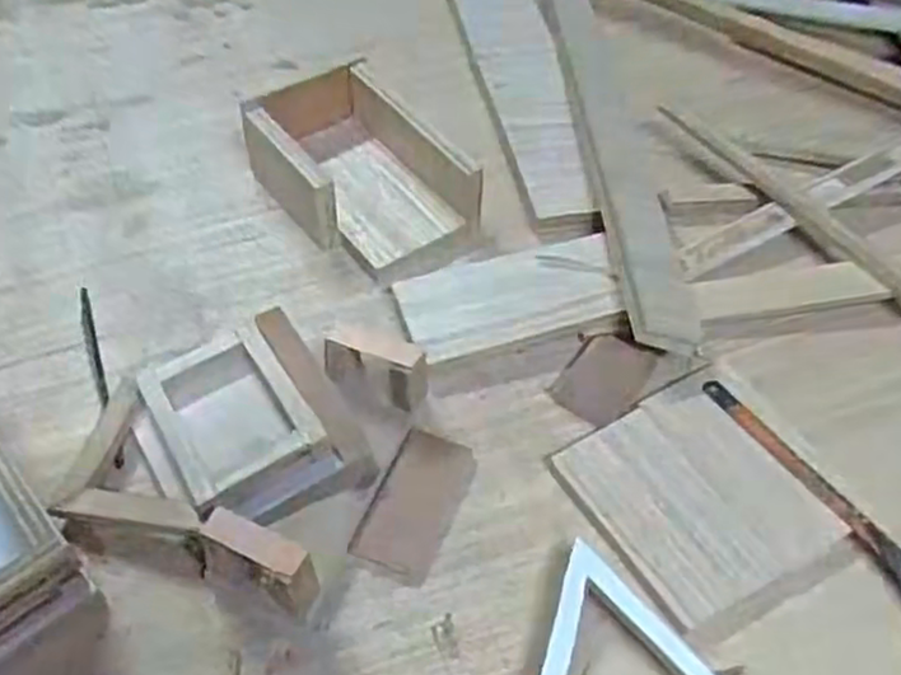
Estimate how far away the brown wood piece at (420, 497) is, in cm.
51.1
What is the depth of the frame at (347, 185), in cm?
63.5
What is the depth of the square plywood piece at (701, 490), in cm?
50.1
